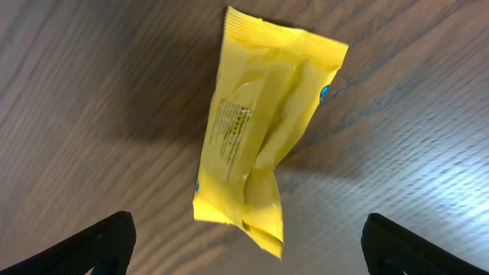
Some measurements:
To center on the yellow packet, the arm must translate right.
Depth-wise, along the approach, the yellow packet lies in front of the fingers by 5.9cm.
